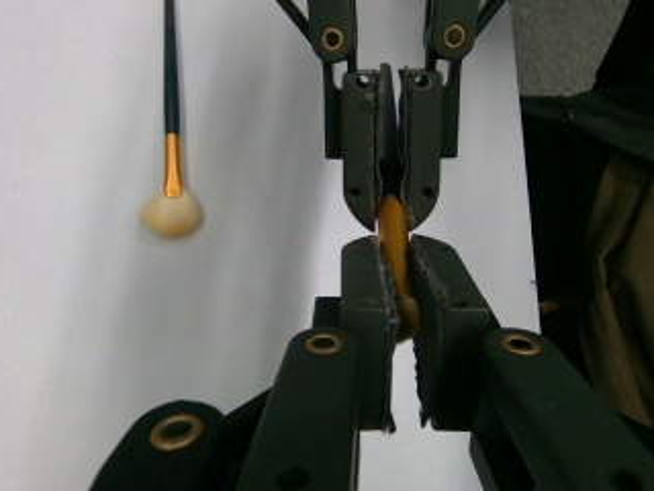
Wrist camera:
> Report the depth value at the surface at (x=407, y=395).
Looks like 20.5 cm.
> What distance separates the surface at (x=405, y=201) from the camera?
Approximately 10.9 cm.
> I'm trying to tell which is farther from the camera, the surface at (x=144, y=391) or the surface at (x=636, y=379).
The surface at (x=636, y=379), it's more distant.
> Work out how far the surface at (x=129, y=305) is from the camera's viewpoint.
The camera is 22.0 cm from the surface at (x=129, y=305).
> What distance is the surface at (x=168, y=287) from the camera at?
Depth: 22.2 cm.
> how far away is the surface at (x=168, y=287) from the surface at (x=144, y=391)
That's roughly 4.9 cm.
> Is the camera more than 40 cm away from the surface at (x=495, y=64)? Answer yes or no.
no
